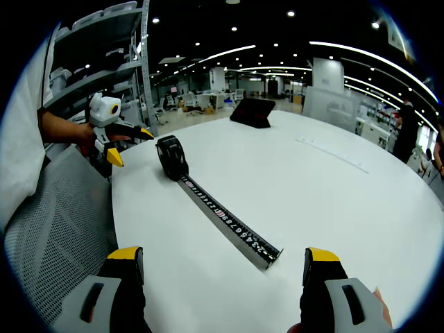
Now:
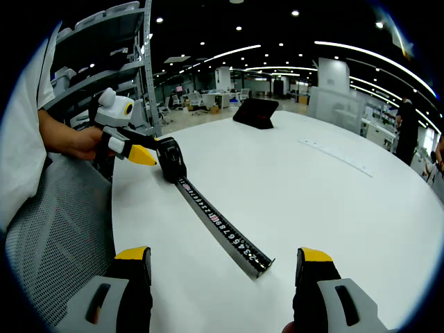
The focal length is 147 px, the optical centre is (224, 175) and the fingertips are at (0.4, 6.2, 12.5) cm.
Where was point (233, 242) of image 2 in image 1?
[241, 235]
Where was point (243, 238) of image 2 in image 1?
[251, 232]
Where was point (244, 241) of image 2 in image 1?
[251, 234]
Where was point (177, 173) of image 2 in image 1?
[179, 171]
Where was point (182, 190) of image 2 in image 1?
[185, 187]
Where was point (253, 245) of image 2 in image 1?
[261, 238]
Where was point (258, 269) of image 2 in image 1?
[267, 260]
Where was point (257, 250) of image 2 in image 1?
[264, 242]
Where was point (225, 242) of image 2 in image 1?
[233, 236]
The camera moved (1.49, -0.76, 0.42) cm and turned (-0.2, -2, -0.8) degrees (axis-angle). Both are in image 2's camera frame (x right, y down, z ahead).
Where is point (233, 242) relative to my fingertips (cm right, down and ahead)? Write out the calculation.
Match in image 1: (241, 235)
Lens distortion: too large to triangulate
Depth by eye ~ 17.2 cm
Right of the camera ~ 1.2 cm
Down from the camera ~ 8.4 cm
Offset = (right, down, depth) - fingertips = (1.2, 8.4, 17.2) - (0.4, 6.2, 12.5) = (0.8, 2.2, 4.7) cm
If I closed now, would that point be between the fingertips? no
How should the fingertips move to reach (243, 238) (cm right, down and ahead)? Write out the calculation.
Match in image 1: (251, 232)
Lens distortion: small
With the camera's turn undone = (251, 232) rotated by (0.2, 2, 0.8) degrees = (255, 232)
Parallax in x = 255 - 243 = 12 px
Pixels from centre = 255 - 224 = 31 px
Depth = (focal length * move right - pixels from centre * move ahead) / parallax = (147 * 1.49 - 31 * 0.42) / 12 = (219.03 - 13.02) / 12 = 206.01 / 12 = 17.2 cm
Right of the camera ~ 2.5 cm
Down from the camera ~ 7.9 cm
Offset = (right, down, depth) - fingertips = (2.5, 7.9, 17.2) - (0.4, 6.2, 12.5) = (2.1, 1.7, 4.7) cm
If I closed now, would that point be between the fingertips? no
